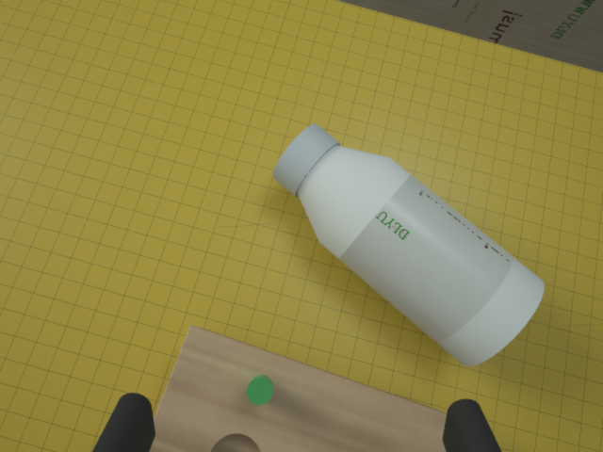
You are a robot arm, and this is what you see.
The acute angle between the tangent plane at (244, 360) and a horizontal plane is 0 deg.
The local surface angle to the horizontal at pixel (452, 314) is 43 deg.
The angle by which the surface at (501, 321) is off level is 19 deg.
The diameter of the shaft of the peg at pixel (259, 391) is 0.8 centimeters.
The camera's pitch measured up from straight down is 15 deg.
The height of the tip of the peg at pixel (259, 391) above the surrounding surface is 1.6 centimeters.
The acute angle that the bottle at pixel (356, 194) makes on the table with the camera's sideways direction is 41 deg.
